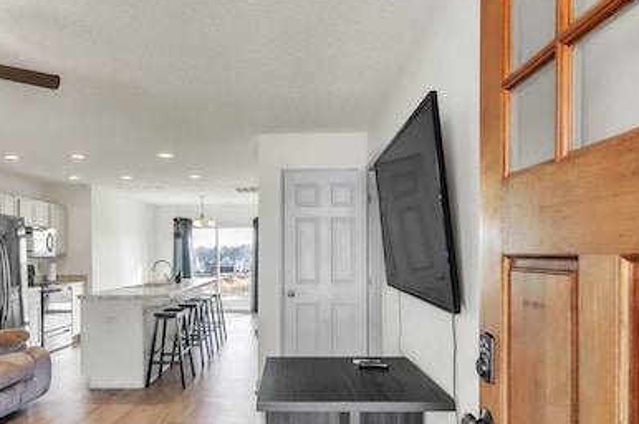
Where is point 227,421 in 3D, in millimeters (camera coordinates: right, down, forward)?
(-748, 1695, 3720)

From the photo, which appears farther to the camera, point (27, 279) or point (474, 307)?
point (27, 279)

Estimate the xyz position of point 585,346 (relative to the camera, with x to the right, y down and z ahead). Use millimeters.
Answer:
(413, 215, 786)

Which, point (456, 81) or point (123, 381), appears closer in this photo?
point (456, 81)

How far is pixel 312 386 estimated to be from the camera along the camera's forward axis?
7.01 ft

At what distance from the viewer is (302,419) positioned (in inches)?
89.6

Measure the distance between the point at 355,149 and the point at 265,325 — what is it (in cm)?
180

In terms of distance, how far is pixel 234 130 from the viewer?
428 cm

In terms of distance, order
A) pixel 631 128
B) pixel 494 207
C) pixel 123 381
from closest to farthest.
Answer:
1. pixel 631 128
2. pixel 494 207
3. pixel 123 381

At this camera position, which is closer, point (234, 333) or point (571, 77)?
point (571, 77)

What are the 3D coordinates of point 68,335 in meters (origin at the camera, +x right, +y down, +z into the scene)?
(-3.64, 1.79, 6.56)

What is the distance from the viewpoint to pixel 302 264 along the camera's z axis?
437 centimetres

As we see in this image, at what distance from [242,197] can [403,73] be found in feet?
22.4

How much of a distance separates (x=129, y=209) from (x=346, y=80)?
22.9 feet

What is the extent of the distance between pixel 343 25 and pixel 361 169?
2134 millimetres

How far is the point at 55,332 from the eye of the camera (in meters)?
6.23

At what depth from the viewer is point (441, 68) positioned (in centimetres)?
231

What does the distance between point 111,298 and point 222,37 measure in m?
3.15

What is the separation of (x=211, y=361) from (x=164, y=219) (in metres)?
5.40

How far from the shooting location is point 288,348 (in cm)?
430

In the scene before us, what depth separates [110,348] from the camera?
4.53m

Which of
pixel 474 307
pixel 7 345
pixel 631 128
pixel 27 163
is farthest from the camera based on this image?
pixel 27 163

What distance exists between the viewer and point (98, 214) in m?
7.60
